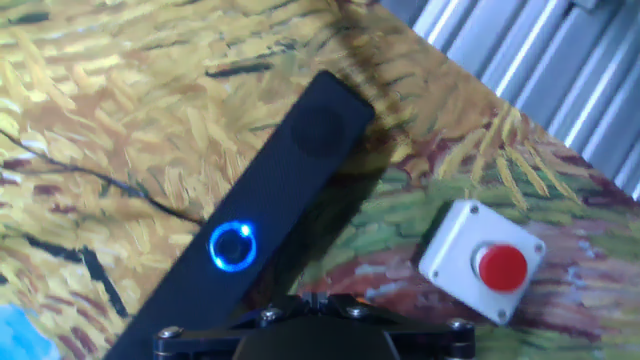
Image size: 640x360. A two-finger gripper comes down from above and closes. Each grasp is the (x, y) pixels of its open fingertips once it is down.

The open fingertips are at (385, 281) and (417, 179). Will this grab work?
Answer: No

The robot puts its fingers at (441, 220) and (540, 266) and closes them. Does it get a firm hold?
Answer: Yes

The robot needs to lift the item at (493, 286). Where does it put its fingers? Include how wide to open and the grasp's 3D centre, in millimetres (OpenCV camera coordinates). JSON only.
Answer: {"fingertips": [[460, 310], [496, 207]], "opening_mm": 90, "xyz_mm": [128, 69, 372]}

